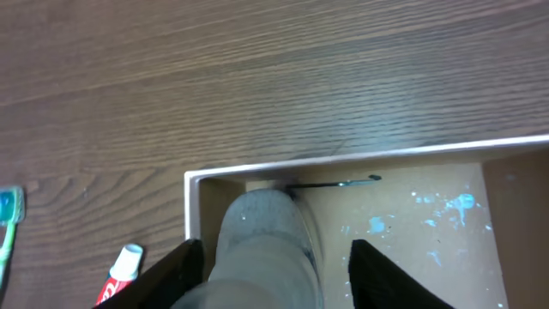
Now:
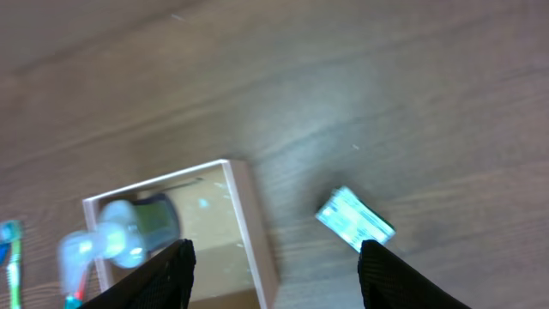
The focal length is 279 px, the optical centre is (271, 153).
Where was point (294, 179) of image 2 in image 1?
out of view
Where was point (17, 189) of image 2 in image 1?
[35, 138]
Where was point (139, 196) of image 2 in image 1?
[251, 188]
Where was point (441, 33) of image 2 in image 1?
out of view
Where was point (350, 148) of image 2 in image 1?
out of view
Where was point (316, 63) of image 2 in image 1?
out of view
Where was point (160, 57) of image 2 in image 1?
out of view
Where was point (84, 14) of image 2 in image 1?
out of view
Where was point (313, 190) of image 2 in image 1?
out of view
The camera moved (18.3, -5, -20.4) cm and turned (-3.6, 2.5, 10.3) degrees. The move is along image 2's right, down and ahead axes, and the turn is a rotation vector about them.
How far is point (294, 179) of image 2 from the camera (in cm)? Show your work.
In image 1: out of view, so can't triangulate
Depth ~ 40.3 cm
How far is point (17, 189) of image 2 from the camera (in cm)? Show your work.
In image 1: (35, 138)
Lens distortion: small
Without the rotation = (35, 138) rotated by (3.6, -2.5, -10.3) degrees = (13, 165)
Parallax in y = 165 - 189 = -24 px
Pixels from centre = 165 - 153 = 12 px
Depth = (focal length * move down - pixels from centre * move ahead) / parallax = (279 * (-5) - 12 * (-20.4)) / (-24) = (-1395 - (-244.8)) / (-24) = -1150.2 / (-24) = 47.9 cm
